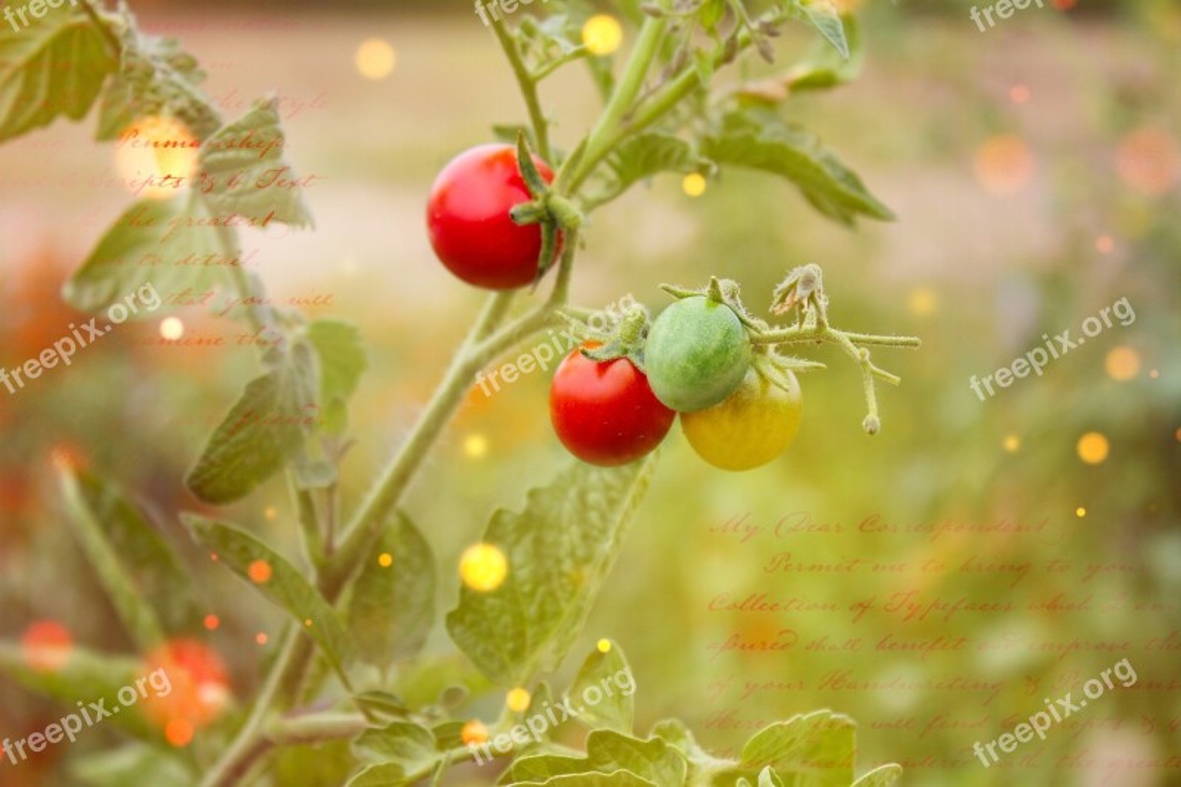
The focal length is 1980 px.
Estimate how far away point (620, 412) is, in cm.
32.9
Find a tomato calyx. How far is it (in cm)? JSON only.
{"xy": [543, 208], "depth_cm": 34.1}
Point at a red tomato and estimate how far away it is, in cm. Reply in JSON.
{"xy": [484, 219], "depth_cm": 34.7}
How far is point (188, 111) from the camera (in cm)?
36.8
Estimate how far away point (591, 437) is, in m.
0.333
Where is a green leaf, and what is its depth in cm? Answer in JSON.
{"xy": [548, 570], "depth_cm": 37.2}
